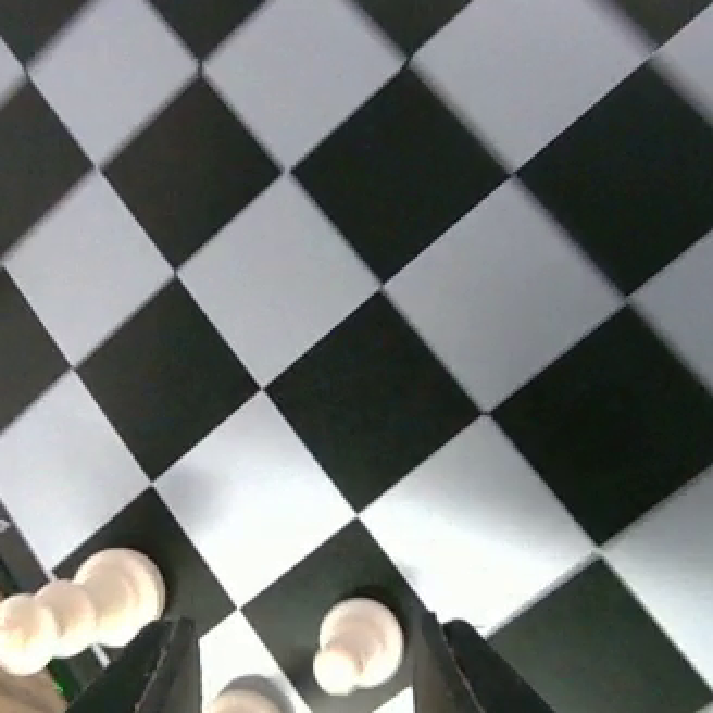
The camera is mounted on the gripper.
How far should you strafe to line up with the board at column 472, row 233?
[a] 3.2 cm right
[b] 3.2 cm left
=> a
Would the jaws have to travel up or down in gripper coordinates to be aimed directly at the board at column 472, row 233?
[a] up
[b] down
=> a
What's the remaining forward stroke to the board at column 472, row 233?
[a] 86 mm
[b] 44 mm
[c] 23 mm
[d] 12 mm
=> a
